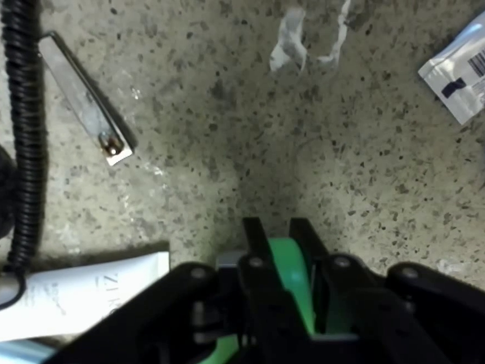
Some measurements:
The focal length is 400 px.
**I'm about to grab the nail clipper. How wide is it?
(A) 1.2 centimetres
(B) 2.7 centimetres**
(A)

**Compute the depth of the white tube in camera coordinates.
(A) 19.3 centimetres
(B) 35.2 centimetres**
(A)

